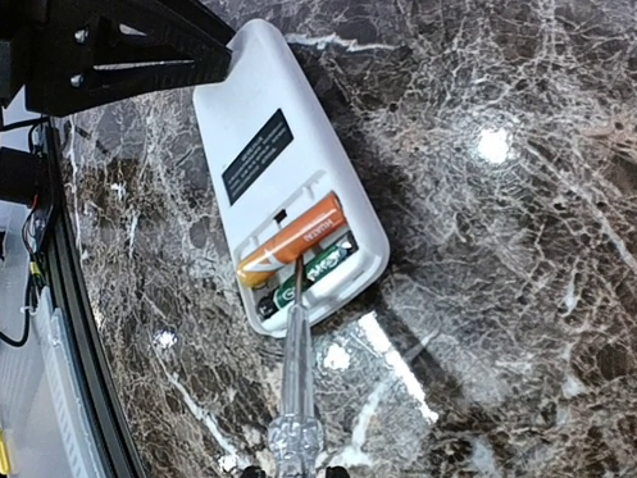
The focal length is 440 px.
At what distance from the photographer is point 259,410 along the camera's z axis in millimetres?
158

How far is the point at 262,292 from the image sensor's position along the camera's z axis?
0.142 metres

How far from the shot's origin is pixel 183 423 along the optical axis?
0.621 feet

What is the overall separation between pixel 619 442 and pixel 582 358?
0.023 meters

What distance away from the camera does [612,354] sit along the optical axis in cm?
8.5

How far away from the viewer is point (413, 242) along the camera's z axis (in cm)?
12.7

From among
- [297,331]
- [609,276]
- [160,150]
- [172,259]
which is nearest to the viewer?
[609,276]

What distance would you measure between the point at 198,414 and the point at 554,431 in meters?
0.150

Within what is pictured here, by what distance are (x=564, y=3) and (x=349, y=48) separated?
0.081 metres

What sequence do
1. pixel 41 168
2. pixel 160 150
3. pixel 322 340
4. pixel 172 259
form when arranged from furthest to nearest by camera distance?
pixel 41 168
pixel 160 150
pixel 172 259
pixel 322 340

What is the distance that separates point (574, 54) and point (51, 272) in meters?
0.445

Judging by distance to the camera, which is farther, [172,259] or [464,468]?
[172,259]

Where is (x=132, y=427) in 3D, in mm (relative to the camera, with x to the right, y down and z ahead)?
(-109, 110, 225)

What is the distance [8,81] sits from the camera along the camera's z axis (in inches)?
4.91

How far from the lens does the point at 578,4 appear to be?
0.099 meters

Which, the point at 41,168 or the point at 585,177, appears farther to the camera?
the point at 41,168

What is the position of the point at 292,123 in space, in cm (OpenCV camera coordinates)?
(-0.8, -3.8, 14.2)

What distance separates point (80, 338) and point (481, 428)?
0.302 m

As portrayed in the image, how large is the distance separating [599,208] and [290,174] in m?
0.091

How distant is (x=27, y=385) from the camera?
404 mm

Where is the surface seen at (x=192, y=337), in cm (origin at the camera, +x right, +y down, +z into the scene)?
(-5.8, 4.5, 19.4)

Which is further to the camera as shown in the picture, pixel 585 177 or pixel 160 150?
pixel 160 150

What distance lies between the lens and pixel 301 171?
0.135m
